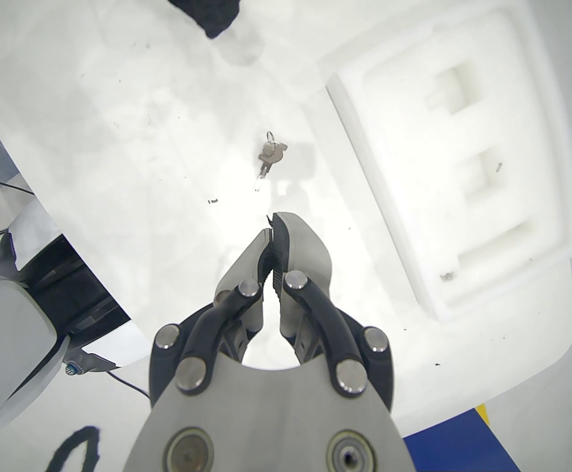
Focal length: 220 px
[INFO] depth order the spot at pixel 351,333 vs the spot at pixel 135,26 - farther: the spot at pixel 135,26
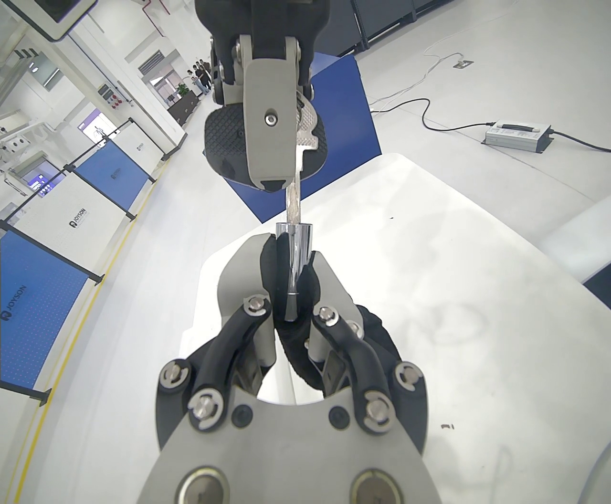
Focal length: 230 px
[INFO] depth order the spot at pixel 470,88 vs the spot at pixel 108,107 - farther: the spot at pixel 108,107
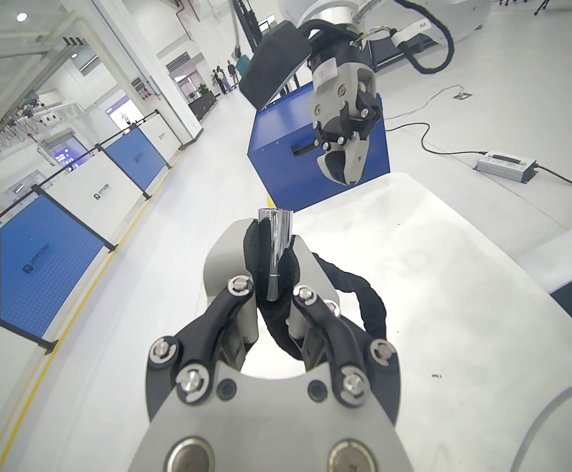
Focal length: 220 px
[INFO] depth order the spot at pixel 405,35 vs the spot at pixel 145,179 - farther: the spot at pixel 145,179
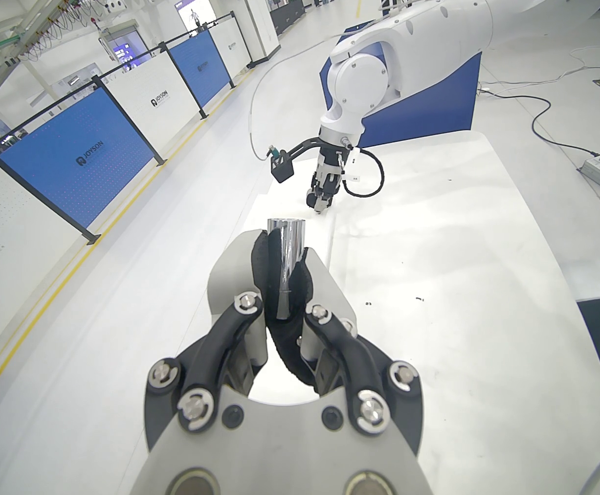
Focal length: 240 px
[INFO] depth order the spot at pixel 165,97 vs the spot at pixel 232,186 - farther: the spot at pixel 165,97
